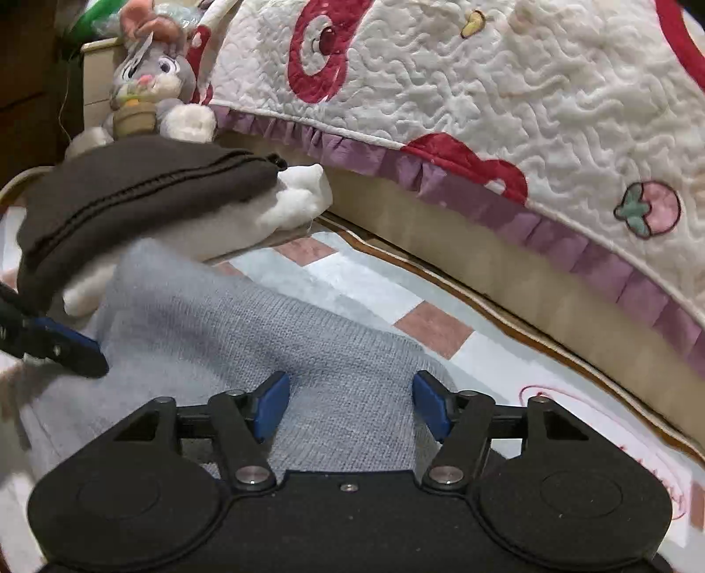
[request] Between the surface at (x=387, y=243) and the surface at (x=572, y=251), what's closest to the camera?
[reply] The surface at (x=572, y=251).
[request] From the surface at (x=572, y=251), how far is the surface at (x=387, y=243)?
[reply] About 26.3 cm.
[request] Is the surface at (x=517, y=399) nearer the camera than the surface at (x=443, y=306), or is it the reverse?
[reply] The surface at (x=517, y=399).
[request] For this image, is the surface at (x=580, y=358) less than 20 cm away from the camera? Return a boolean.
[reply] False
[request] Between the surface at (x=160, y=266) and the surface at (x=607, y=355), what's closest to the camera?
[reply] The surface at (x=160, y=266).
